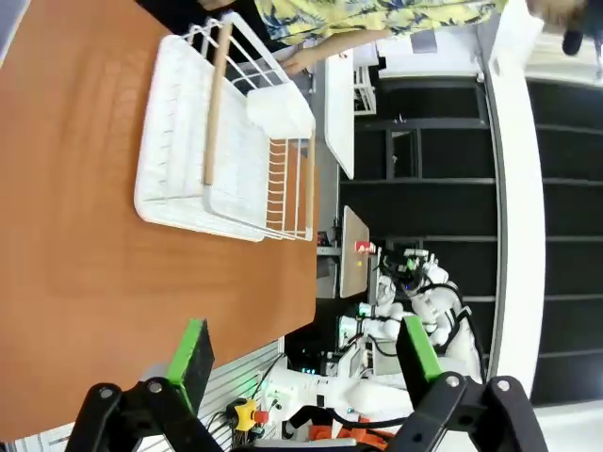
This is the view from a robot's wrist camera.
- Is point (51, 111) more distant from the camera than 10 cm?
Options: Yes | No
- Yes
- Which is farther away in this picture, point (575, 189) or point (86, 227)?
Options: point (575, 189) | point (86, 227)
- point (575, 189)
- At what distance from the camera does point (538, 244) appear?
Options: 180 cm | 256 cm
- 256 cm
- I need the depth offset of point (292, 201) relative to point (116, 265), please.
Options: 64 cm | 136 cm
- 64 cm
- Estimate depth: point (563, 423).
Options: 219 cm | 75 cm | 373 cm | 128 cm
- 219 cm
